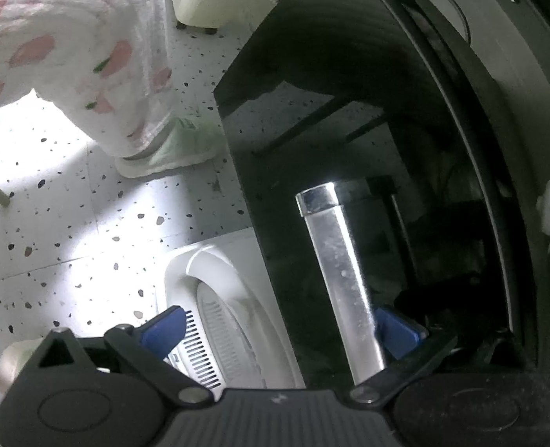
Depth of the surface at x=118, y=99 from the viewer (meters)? about 0.304 m
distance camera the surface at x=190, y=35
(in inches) about 30.4 in
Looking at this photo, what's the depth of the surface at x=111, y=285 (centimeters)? about 49.7 cm
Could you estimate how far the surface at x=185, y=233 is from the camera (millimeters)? about 628 mm
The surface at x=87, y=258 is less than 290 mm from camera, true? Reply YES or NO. NO
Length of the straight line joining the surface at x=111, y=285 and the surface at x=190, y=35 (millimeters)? about 776 mm
